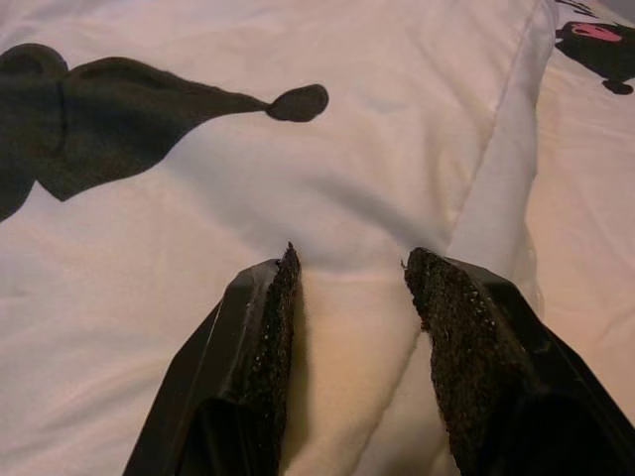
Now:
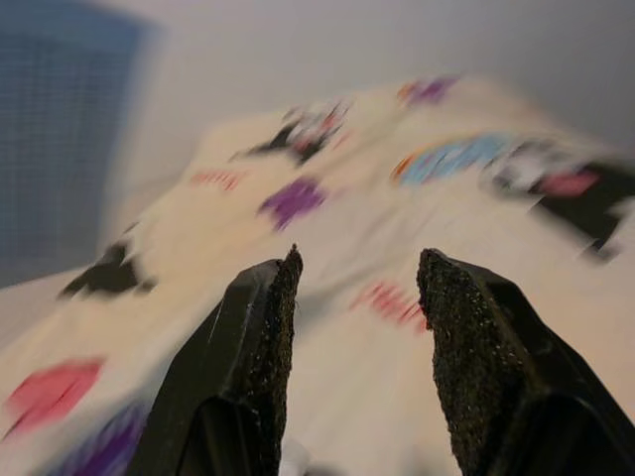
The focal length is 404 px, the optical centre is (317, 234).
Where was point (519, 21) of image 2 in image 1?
out of view
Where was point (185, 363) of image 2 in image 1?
on the gripper
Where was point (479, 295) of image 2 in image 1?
on the gripper
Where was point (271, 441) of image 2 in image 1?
on the gripper
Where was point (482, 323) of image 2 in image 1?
on the gripper
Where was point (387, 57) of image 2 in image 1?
out of view
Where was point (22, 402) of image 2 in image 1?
out of view
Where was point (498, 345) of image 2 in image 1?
on the gripper
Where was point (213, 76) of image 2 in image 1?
out of view
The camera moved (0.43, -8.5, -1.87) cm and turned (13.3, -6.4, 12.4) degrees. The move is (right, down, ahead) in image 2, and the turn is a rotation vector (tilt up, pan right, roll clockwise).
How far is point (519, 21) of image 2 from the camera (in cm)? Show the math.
Match in image 1: out of view, so can't triangulate
Estimated depth: about 81.2 cm
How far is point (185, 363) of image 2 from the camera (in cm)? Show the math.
Match in image 1: it moves with the camera, so can't triangulate
Estimated depth: about 6.8 cm
